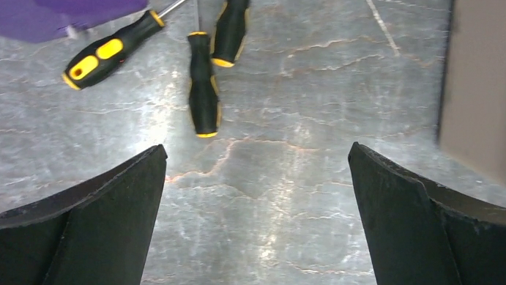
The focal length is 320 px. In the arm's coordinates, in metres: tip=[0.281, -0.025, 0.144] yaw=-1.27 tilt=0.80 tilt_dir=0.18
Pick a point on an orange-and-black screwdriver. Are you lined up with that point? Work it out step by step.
Orange-and-black screwdriver: at (204, 105)
Going straight down, the gripper lands at: (240, 121)
Offset right in the image: about -0.030 m
Offset up in the image: about 0.016 m
Image right, in the arm's axes = (cos(yaw), sin(yaw)) = (cos(-1.27), sin(-1.27)) = (0.296, -0.955)
Image up, in the arm's axes = (-sin(yaw), cos(yaw)) = (0.955, 0.296)
Move = offset right * image right + offset up * image up = -0.030 * (0.296, -0.955) + 0.016 * (0.955, 0.296) = (0.006, 0.033) m
New position = tip + move = (0.281, -0.025) + (0.006, 0.033) = (0.287, 0.008) m
Length of the move = sqrt(0.006^2 + 0.033^2) = 0.034 m
Lined up (within 0.02 m)? 0.034 >= 0.02, so no
